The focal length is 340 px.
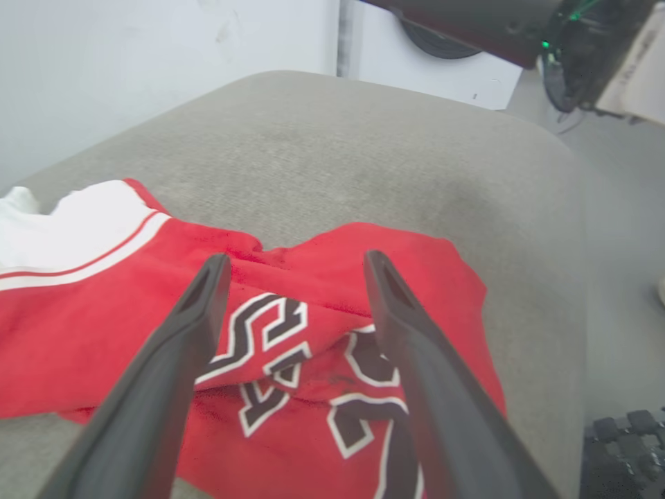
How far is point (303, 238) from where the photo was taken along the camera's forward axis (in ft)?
0.81

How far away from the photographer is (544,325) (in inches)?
8.74

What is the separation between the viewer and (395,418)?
0.440 feet

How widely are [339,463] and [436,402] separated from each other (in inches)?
3.40

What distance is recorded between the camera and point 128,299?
6.63 inches

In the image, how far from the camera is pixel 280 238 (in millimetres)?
244

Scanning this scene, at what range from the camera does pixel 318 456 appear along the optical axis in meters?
0.13

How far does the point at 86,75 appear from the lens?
490mm

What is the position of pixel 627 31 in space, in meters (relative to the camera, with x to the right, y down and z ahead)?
(0.090, -0.066, 0.100)

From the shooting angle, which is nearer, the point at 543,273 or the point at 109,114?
the point at 543,273

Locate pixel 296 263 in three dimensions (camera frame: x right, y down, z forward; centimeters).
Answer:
(-2.2, 0.8, 21.0)

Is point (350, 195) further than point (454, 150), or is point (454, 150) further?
point (454, 150)

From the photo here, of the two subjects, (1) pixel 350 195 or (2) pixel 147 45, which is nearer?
(1) pixel 350 195

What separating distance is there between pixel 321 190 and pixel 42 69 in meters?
0.48

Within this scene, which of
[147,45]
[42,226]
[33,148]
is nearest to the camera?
[42,226]

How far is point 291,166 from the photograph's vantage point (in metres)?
0.32

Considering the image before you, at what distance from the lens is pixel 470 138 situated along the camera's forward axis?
1.307 ft

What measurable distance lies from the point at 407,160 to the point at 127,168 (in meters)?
0.28

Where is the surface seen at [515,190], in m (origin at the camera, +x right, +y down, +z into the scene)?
(0.174, -0.057, 0.329)

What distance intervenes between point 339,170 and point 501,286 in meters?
0.17

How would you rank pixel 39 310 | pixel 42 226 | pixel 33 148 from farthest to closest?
1. pixel 33 148
2. pixel 42 226
3. pixel 39 310

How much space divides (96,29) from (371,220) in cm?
54.7

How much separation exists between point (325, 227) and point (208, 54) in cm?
62.3
